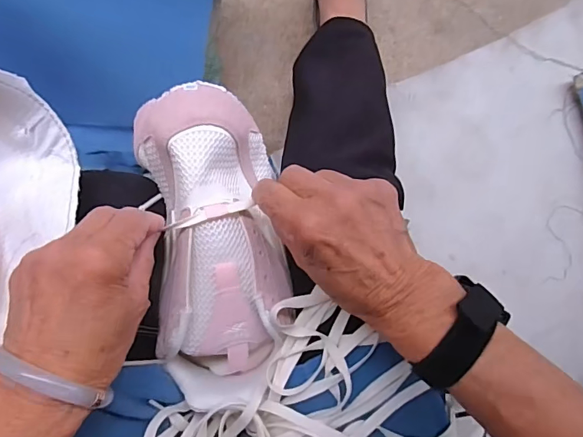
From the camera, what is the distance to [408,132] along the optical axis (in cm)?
70.7

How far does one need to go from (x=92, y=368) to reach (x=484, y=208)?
639 mm

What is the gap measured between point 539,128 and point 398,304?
607 mm

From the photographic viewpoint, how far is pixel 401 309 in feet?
0.849

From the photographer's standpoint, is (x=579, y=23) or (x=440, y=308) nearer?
(x=440, y=308)

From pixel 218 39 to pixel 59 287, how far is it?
58.5cm

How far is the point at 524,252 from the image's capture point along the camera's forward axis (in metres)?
0.726

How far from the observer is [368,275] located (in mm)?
260

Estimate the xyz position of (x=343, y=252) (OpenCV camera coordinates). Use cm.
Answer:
(3.0, 1.9, 25.5)

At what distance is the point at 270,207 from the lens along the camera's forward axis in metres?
0.274

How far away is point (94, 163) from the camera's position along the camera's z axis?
1.772ft

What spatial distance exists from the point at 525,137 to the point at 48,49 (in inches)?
27.29

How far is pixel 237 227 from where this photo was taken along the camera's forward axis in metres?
0.316

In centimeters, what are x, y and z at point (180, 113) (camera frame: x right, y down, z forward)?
(-7.6, -7.2, 30.8)

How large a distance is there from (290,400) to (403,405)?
83 millimetres

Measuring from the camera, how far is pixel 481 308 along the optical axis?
252mm

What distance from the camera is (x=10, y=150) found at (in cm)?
29.6

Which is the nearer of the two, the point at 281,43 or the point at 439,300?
the point at 439,300

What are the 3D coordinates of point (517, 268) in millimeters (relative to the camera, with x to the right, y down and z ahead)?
(363, 80, 721)

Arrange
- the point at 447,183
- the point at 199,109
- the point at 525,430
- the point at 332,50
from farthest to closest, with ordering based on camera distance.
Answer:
the point at 447,183 → the point at 332,50 → the point at 199,109 → the point at 525,430

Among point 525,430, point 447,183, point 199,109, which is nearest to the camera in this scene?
point 525,430

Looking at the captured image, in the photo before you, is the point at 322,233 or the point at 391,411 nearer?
the point at 322,233

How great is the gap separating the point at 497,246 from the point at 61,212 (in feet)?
2.117
